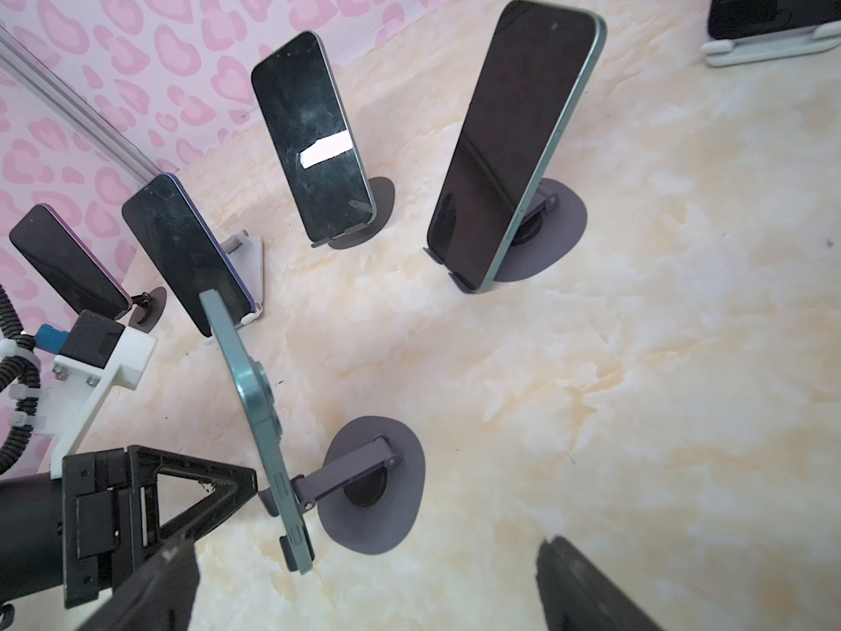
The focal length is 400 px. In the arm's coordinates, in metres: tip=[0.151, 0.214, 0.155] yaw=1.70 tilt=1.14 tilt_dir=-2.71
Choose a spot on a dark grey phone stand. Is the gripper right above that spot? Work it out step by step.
Dark grey phone stand: pixel (364, 488)
Going straight down, the gripper lands at: (522, 588)
Error right in the picture ≈ -0.088 m
Error up in the picture ≈ 0.057 m
Picture right, in the arm's axes = (cos(yaw), sin(yaw)) = (cos(1.70), sin(1.70)) = (-0.129, 0.992)
Picture up, in the arm's axes = (-sin(yaw), cos(yaw)) = (-0.992, -0.129)
Move = error right × picture right + error up × picture up = -0.088 × (-0.129, 0.992) + 0.057 × (-0.992, -0.129) = (-0.045, -0.095) m
Target = tip + move = (0.151, 0.214) + (-0.045, -0.095) = (0.106, 0.119) m
Distance to move = √((-0.045)² + (-0.095)²) = 0.105 m
Lined up (within 0.02 m)? 0.105 ≥ 0.02, so no
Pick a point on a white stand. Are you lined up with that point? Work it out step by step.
White stand: pixel (806, 41)
Going straight down, the gripper lands at: (522, 588)
Error right in the picture ≈ 0.222 m
Error up in the picture ≈ 0.251 m
Picture right, in the arm's axes = (cos(yaw), sin(yaw)) = (cos(1.70), sin(1.70)) = (-0.129, 0.992)
Picture up, in the arm's axes = (-sin(yaw), cos(yaw)) = (-0.992, -0.129)
Move = error right × picture right + error up × picture up = 0.222 × (-0.129, 0.992) + 0.251 × (-0.992, -0.129) = (-0.278, 0.188) m
Target = tip + move = (0.151, 0.214) + (-0.278, 0.188) = (-0.127, 0.402) m
Distance to move = √((-0.278)² + 0.188²) = 0.336 m
Lined up (within 0.02 m)? 0.336 ≥ 0.02, so no
